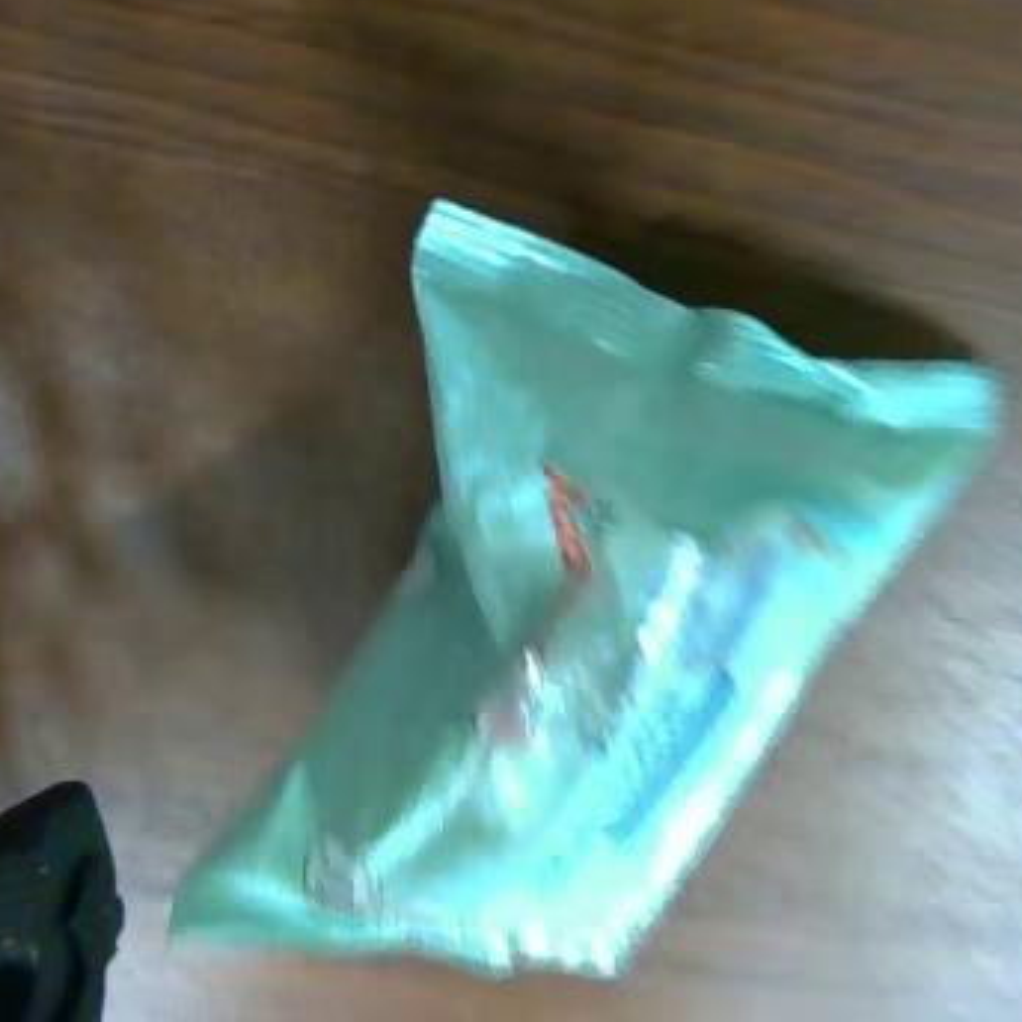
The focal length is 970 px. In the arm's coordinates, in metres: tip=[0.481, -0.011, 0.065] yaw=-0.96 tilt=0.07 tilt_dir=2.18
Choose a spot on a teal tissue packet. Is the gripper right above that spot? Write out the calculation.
Teal tissue packet: at (699, 476)
Spot straight below the gripper: (603, 659)
Gap right in the picture ≈ 0.011 m
Gap up in the picture ≈ 0.021 m
Picture right, in the arm's axes = (cos(yaw), sin(yaw)) = (cos(-0.96), sin(-0.96)) = (0.574, -0.819)
Picture up, in the arm's axes = (-sin(yaw), cos(yaw)) = (0.819, 0.574)
Move = gap right · picture right + gap up · picture up = 0.011 · (0.574, -0.819) + 0.021 · (0.819, 0.574) = (0.024, 0.003) m
Goal = tip + move = (0.481, -0.011) + (0.024, 0.003) = (0.505, -0.008) m
Distance to move = √(0.024² + 0.003²) = 0.024 m
Lined up (within 0.02 m)? 0.024 ≥ 0.02, so no
